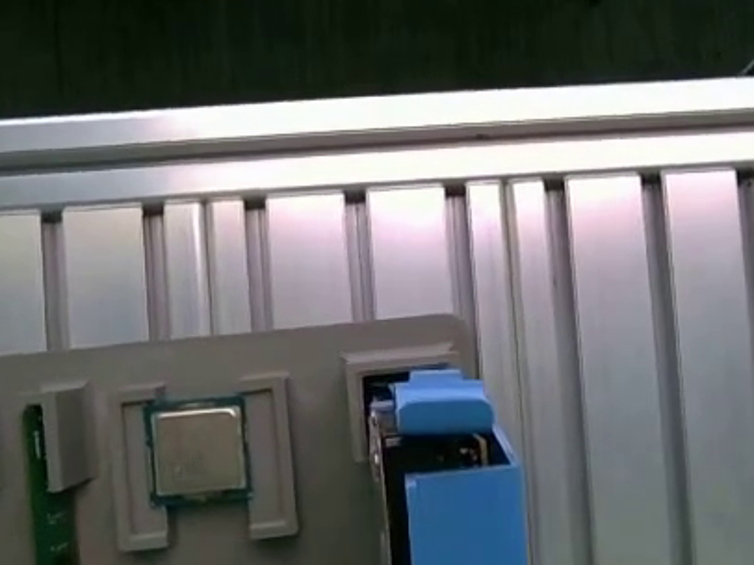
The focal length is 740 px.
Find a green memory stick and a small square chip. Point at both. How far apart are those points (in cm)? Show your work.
Green memory stick: pixel (56, 541), depth ≈ 25.9 cm
Small square chip: pixel (195, 435), depth ≈ 26.4 cm
Gap in the image plane ≈ 6.1 cm
Depth gap = 26.4 - 25.9 = 0.5 cm
Distance = √(gap in the image plane² + depth gap²) = √(6.1² + 0.5²) = 6.1 cm
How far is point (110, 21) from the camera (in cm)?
108.3
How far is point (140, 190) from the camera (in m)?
0.286
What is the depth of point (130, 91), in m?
1.077
